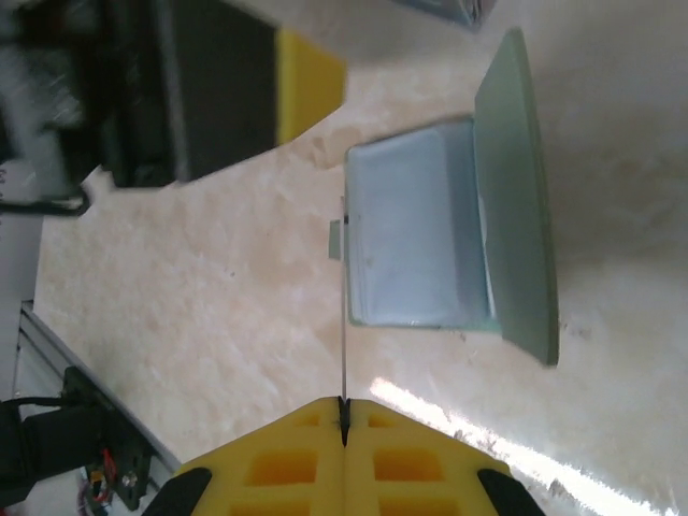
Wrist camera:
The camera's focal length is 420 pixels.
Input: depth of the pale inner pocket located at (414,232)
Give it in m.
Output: 0.211
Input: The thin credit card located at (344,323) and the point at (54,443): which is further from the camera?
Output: point at (54,443)
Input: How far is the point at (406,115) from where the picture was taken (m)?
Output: 0.230
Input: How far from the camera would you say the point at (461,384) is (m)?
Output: 0.209
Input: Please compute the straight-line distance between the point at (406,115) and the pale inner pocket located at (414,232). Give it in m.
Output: 0.068
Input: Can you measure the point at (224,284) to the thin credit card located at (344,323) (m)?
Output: 0.121
